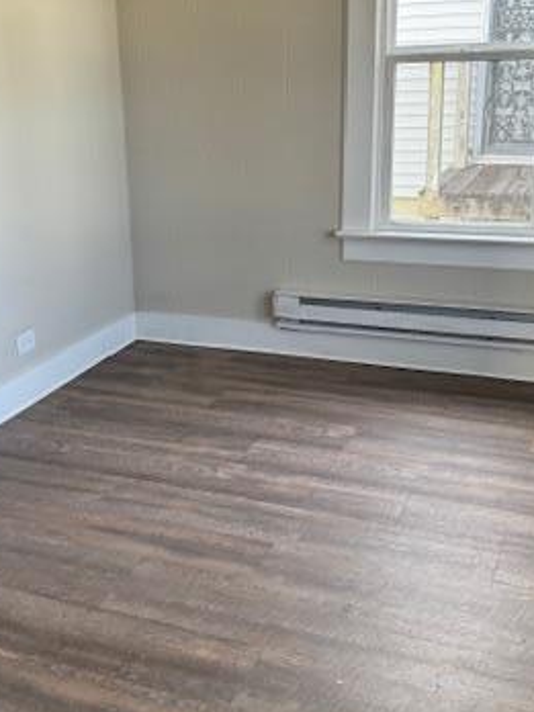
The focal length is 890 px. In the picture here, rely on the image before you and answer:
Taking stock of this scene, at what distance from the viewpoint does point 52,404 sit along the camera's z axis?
4.04 meters

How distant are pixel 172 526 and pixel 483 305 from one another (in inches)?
78.6

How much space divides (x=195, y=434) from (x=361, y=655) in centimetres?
152

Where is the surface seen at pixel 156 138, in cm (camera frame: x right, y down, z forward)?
(-57, -112, 455)

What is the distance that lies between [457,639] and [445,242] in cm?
219

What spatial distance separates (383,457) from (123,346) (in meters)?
1.83

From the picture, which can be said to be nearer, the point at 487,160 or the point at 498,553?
the point at 498,553

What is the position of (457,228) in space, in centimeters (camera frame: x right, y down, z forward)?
(88, -59, 421)

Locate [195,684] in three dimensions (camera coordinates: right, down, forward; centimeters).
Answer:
(-18, 83, 225)

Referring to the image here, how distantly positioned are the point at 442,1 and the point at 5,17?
6.19 feet

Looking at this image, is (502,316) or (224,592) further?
(502,316)

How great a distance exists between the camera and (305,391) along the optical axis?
4.19m

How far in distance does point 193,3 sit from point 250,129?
0.66m

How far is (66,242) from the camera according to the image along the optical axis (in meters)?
4.23

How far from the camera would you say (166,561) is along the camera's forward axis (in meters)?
2.79

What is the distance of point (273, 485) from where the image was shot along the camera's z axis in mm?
3282

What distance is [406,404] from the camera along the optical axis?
4.03 meters

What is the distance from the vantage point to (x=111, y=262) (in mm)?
4634

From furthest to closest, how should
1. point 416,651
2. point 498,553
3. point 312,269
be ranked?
point 312,269
point 498,553
point 416,651

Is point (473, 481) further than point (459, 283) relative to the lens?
No

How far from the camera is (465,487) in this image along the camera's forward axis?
10.8ft

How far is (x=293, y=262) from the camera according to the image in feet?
14.9

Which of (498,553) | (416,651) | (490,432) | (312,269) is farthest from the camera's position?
(312,269)
